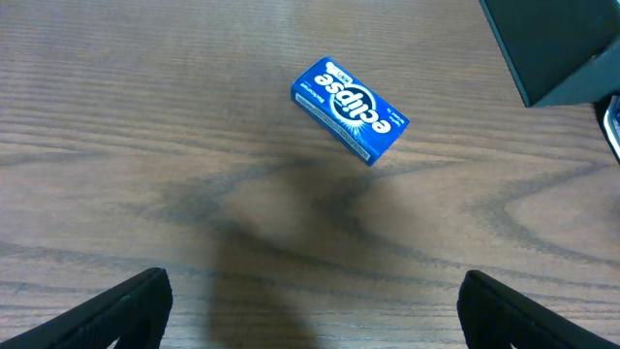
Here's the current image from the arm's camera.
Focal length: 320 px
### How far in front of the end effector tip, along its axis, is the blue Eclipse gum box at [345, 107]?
0.14 m

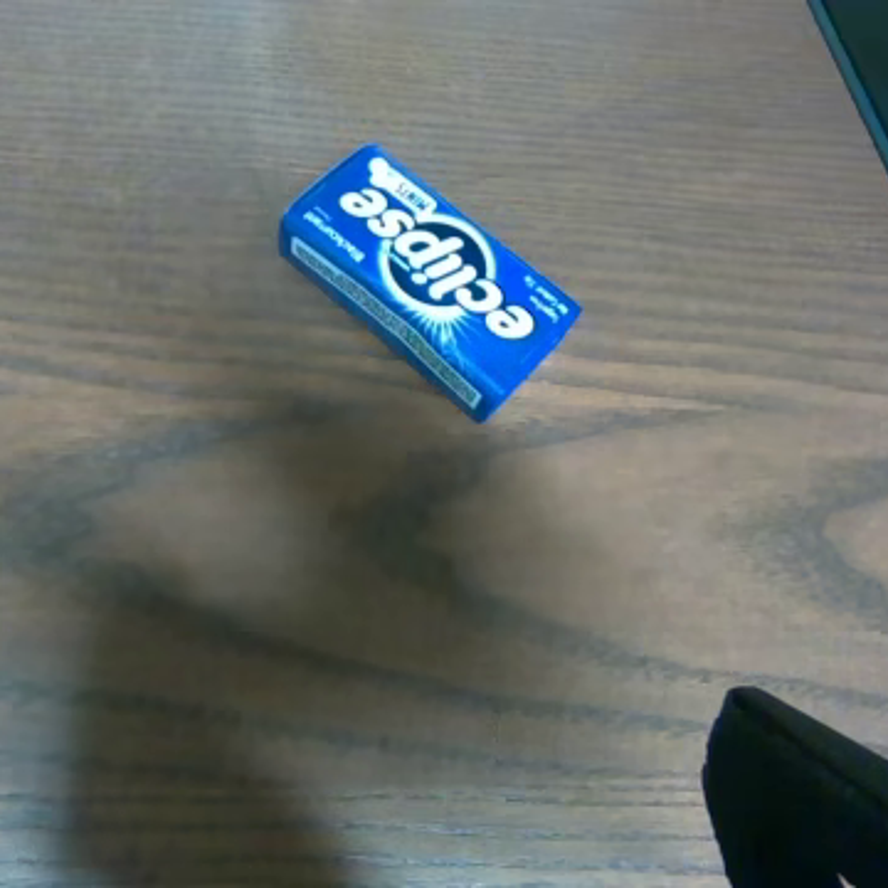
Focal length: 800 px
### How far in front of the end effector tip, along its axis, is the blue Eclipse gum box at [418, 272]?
0.14 m

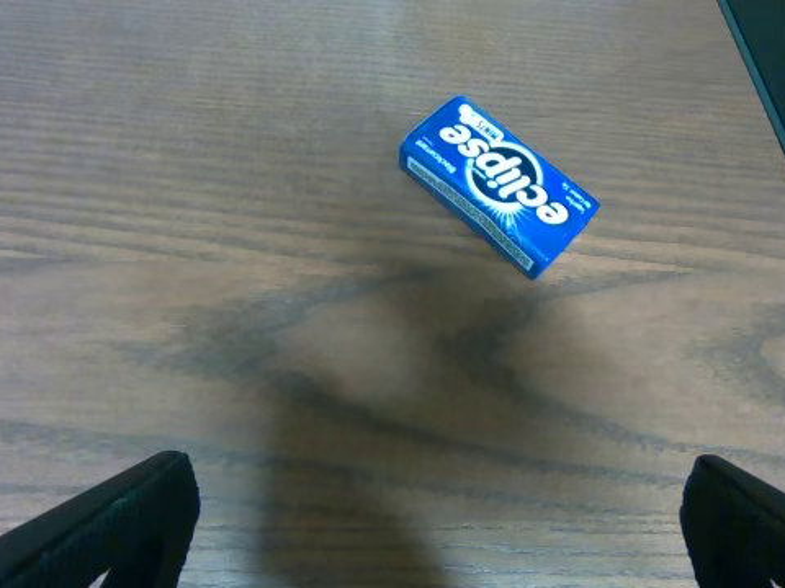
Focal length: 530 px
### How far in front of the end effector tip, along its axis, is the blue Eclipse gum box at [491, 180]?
0.14 m

